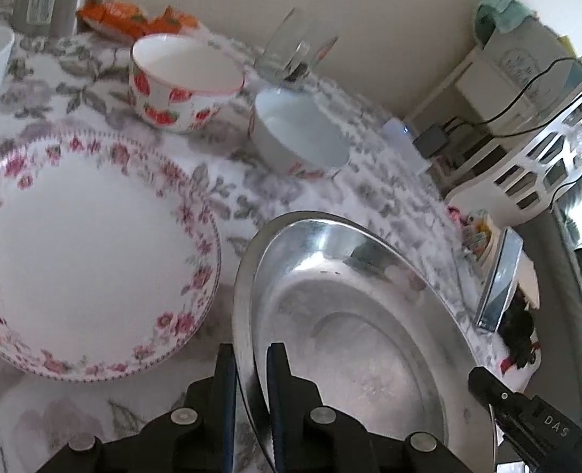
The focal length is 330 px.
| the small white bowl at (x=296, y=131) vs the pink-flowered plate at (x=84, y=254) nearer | the pink-flowered plate |
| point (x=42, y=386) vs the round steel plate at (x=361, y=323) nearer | point (x=42, y=386) |
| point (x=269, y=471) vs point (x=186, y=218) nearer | point (x=269, y=471) |
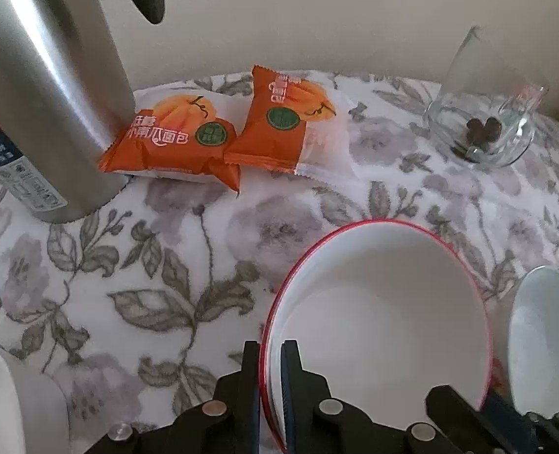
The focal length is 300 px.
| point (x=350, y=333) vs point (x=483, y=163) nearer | point (x=350, y=333) |
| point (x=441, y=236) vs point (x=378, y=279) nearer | point (x=378, y=279) |
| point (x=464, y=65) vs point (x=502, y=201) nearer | point (x=464, y=65) |
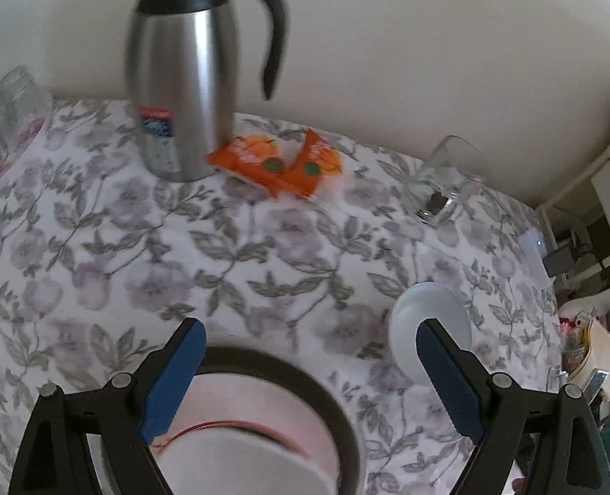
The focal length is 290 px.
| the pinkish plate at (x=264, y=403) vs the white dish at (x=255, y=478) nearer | the white dish |
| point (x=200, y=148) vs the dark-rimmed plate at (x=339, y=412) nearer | the dark-rimmed plate at (x=339, y=412) |
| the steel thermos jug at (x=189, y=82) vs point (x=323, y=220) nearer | the steel thermos jug at (x=189, y=82) |
